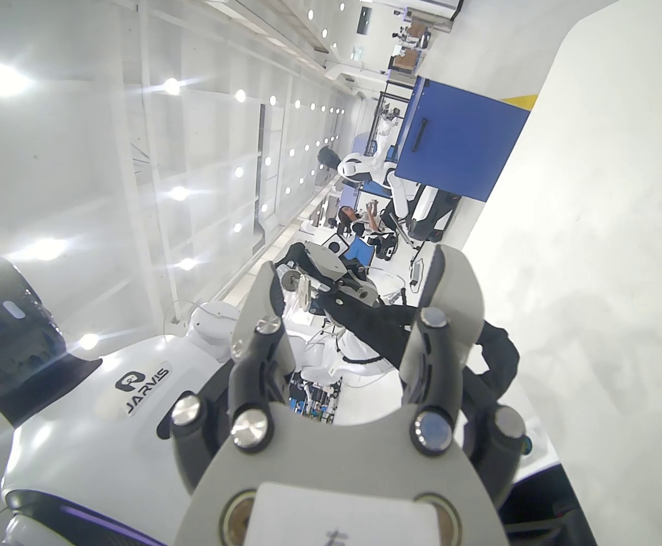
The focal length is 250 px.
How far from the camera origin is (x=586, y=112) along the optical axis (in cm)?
38.7

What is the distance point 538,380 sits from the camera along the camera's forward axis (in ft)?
1.085

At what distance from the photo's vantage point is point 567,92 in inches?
17.38

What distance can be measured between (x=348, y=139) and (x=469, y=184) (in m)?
5.809

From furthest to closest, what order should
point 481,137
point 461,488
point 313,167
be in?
point 313,167
point 481,137
point 461,488

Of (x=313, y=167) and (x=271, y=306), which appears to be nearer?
(x=271, y=306)

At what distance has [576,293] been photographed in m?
0.323

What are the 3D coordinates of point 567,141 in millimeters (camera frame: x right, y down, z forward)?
(415, -209, 419)

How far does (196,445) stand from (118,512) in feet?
1.162

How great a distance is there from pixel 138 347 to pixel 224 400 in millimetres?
476

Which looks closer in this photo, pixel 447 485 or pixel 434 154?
pixel 447 485

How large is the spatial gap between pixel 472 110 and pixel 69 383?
131.8 cm

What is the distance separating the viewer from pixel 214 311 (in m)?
0.582

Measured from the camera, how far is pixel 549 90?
1.631ft

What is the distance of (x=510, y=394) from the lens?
36.5 centimetres

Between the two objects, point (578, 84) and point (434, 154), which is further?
point (434, 154)

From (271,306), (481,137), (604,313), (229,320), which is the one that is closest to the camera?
(271,306)

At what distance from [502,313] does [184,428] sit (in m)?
0.520

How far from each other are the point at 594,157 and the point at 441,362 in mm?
497

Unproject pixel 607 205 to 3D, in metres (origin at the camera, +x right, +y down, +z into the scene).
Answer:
(0.370, -0.073, 0.315)

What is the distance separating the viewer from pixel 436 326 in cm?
8.1

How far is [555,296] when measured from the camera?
14.00 inches

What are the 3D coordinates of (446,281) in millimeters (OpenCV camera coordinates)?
(44, 8, 96)
